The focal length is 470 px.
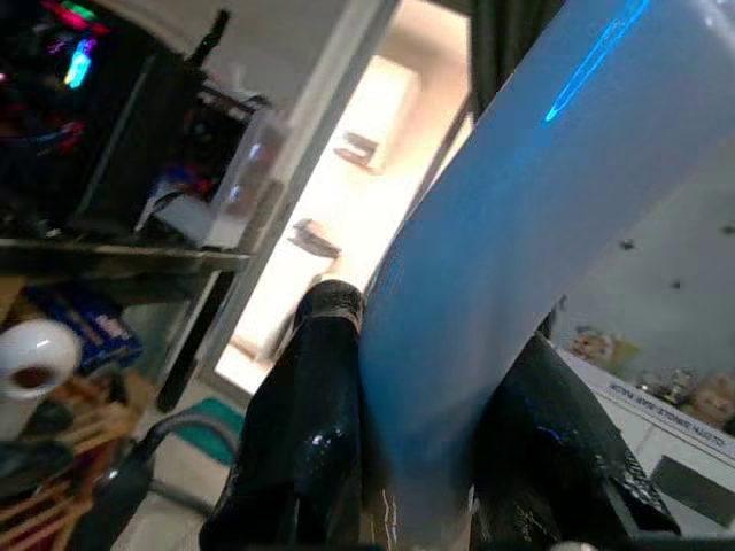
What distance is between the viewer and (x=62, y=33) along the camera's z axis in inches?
33.94

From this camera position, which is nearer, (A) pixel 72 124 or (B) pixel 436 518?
(B) pixel 436 518

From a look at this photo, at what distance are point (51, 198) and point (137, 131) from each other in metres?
0.194

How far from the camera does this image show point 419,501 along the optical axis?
7.1 centimetres

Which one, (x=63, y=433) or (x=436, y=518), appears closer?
(x=436, y=518)

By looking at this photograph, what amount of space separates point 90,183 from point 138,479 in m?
0.592

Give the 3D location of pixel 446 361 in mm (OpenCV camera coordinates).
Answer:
(10, 12, 61)

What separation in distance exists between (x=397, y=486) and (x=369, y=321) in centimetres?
2.6

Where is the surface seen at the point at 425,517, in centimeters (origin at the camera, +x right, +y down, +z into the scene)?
(0.9, 3.8, 7.2)

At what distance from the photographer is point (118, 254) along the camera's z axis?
0.941m

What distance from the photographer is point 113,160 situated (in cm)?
85.8

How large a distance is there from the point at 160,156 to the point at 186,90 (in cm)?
14.3

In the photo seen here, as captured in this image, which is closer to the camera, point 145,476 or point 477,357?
point 477,357

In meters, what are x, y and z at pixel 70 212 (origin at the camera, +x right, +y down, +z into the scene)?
(-0.538, -0.106, 0.842)

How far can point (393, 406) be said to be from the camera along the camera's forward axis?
0.064 m

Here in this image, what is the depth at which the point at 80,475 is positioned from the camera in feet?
2.854

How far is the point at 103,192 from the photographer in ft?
2.858

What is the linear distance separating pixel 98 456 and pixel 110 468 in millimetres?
54

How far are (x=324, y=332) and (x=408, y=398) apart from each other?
0.016m

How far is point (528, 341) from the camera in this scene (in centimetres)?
6.5

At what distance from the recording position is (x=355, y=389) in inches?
2.43
